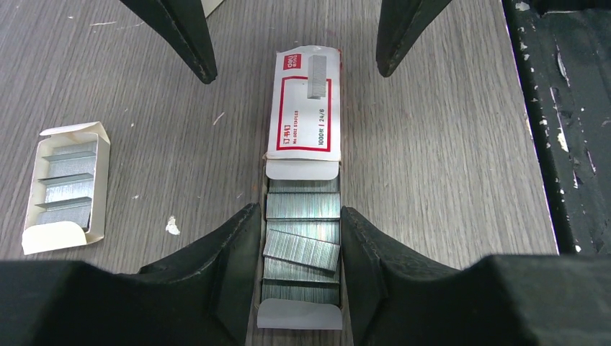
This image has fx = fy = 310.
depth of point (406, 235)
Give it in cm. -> approximately 15.4 centimetres
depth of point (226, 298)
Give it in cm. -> approximately 8.3 centimetres
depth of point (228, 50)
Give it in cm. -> approximately 19.7 centimetres
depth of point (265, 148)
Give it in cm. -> approximately 17.2 centimetres
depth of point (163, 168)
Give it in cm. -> approximately 17.0 centimetres
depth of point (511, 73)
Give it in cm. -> approximately 18.4 centimetres
